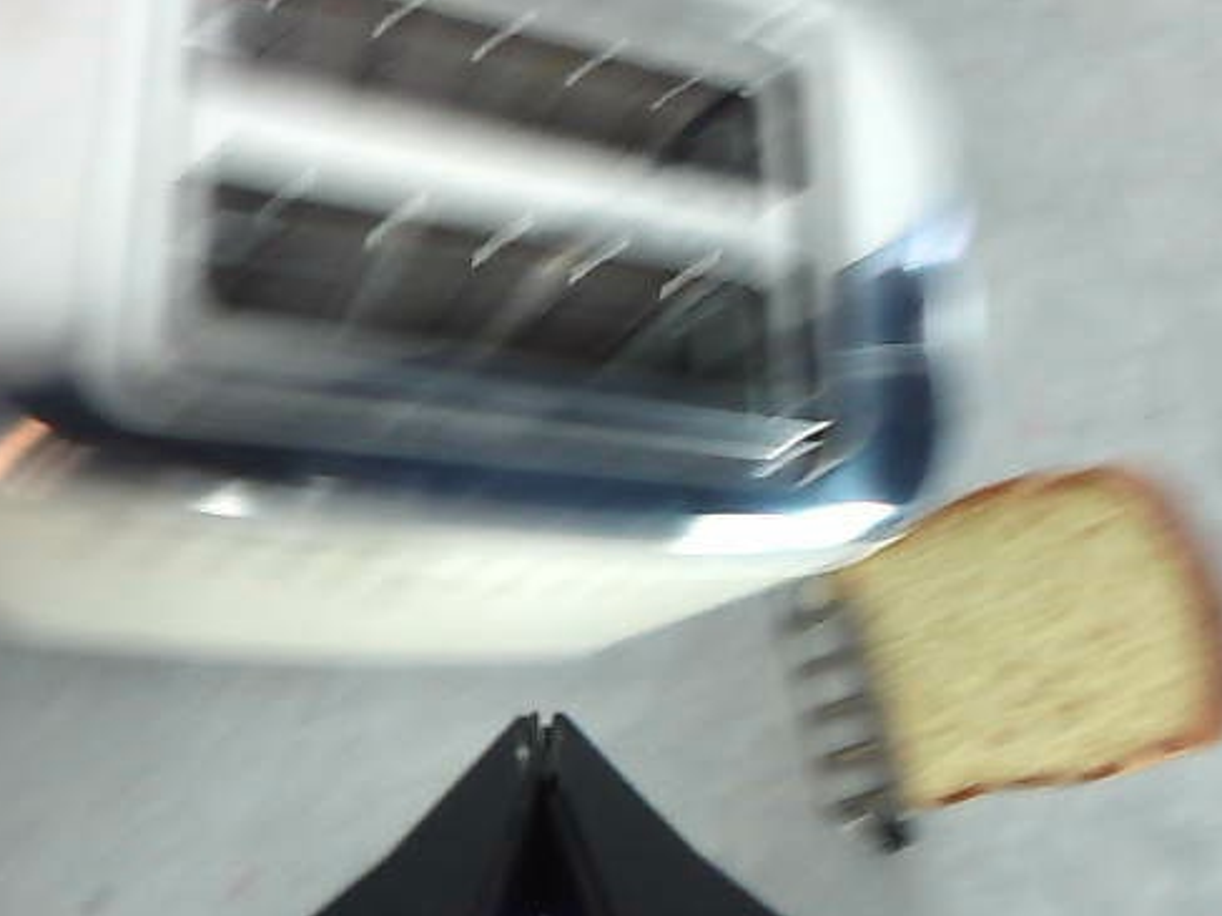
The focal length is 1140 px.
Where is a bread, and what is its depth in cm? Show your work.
Location: (1037, 633)
Edge pixels: (992, 485), (1088, 778)
Span in pixels = √((1088 − 992)² + (778 − 485)²) = 308 px
Physical span ≈ 10.8 cm
Distance from the camera = focal length × physical span ÷ span in pixels = 1140 × 10.8 ÷ 308 = 40.0 cm
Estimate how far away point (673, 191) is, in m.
0.280
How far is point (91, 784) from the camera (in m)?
0.358
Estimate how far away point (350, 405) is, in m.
0.225
